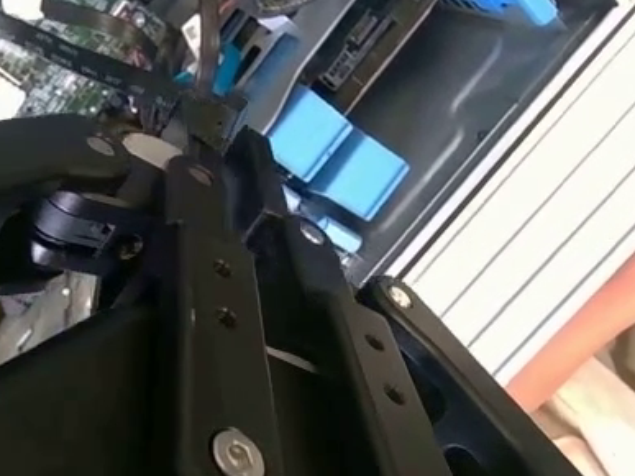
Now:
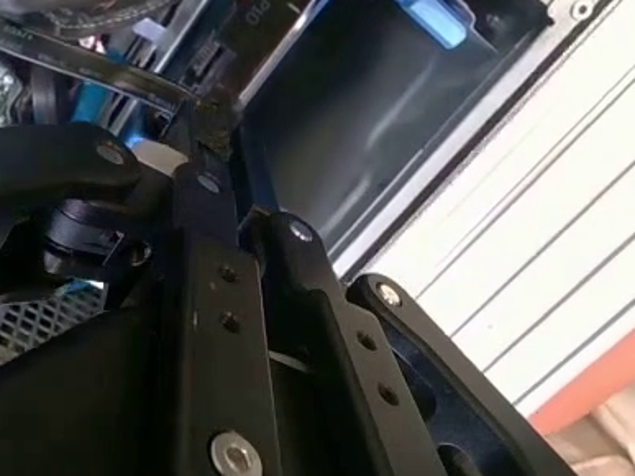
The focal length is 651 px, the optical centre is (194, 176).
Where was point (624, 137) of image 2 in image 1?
[582, 135]
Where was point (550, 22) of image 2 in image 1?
[615, 4]
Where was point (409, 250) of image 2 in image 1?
hidden
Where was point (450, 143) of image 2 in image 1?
[541, 95]
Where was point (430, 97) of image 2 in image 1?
[507, 69]
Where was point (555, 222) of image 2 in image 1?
[530, 208]
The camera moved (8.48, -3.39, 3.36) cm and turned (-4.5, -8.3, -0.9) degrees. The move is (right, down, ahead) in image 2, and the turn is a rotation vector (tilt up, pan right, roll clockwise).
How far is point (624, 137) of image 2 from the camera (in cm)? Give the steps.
In image 1: (582, 135)
Lens distortion: small
Corrected for the turn = (582, 135) rotated by (4.5, 8.3, 0.9) degrees = (728, 84)
Parallax in x = 728 − 624 = 104 px
Pixels from centre = 728 − 194 = 534 px
Depth = (focal length × move right − pixels from centre × move ahead) ÷ parallax = (651 × 8.48 − 534 × 3.36) ÷ 104 = (5520.48 − 1794.24) ÷ 104 = 3726.24 ÷ 104 = 35.8 cm
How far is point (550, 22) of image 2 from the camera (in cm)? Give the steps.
In image 1: (615, 4)
Lens distortion: too large to triangulate
Depth ≈ 15.0 cm
